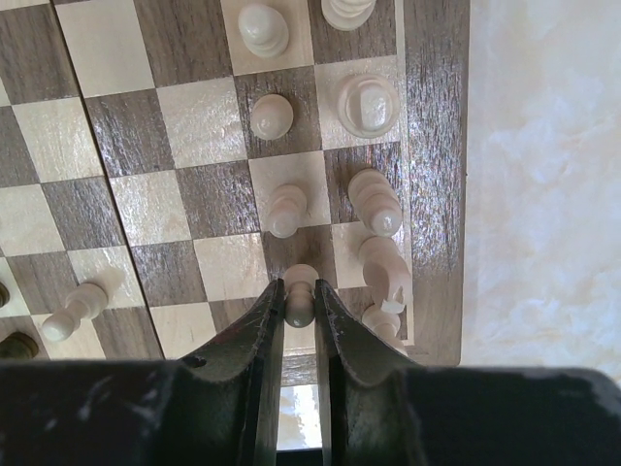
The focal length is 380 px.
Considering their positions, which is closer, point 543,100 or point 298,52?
point 298,52

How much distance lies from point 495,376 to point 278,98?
12.3 cm

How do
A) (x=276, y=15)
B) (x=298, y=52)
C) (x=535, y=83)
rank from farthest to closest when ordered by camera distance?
1. (x=535, y=83)
2. (x=298, y=52)
3. (x=276, y=15)

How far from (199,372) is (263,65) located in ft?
0.368

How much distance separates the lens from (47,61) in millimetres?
138

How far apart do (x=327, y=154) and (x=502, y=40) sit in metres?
0.087

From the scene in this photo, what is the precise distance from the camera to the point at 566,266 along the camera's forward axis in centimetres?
19.0

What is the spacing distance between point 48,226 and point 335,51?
0.140m

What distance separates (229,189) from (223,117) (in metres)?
0.028

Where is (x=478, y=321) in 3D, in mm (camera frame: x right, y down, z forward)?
(90, 46, 203)

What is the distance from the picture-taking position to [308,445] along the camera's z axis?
0.787ft

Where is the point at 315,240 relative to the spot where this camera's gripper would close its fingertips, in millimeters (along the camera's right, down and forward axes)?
(6, -18, 13)

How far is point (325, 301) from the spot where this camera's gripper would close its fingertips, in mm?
35

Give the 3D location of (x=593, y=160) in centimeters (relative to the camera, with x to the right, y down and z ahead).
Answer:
(12.9, -3.4, 17.1)

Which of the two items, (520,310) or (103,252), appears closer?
(103,252)

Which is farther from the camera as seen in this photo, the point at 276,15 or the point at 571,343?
the point at 571,343

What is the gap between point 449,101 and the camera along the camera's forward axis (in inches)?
5.54

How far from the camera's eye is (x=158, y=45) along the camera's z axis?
0.136 meters

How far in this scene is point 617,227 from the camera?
0.597 feet

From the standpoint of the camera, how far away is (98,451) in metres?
0.030

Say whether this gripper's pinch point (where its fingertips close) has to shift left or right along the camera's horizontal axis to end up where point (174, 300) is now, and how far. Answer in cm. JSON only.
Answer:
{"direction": "left", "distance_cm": 5.9}

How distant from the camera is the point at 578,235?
0.603ft

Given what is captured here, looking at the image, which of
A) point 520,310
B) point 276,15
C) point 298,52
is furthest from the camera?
point 520,310

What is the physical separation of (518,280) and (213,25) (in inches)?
7.14

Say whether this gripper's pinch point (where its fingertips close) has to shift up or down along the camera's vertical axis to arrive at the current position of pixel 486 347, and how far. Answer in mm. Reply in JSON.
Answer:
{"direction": "down", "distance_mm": 41}

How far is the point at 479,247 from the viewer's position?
0.615 ft

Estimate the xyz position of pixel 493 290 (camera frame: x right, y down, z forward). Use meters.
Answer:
(0.095, 0.028, 0.196)
